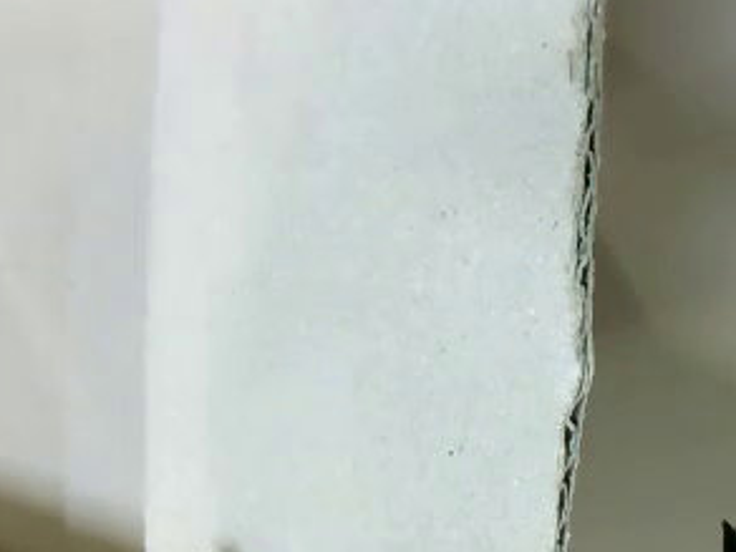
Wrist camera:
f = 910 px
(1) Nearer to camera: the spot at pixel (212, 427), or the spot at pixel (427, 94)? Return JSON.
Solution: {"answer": "spot at pixel (427, 94)"}
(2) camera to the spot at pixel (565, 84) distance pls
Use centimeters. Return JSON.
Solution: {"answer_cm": 10.3}
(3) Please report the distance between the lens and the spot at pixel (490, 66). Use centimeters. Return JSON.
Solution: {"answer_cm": 10.9}
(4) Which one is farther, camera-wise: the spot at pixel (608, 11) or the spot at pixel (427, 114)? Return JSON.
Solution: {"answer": "spot at pixel (608, 11)"}
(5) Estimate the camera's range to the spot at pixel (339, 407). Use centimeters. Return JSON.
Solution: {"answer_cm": 12.5}
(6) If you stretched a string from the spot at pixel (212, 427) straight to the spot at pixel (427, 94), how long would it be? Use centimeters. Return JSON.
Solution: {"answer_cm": 7.1}
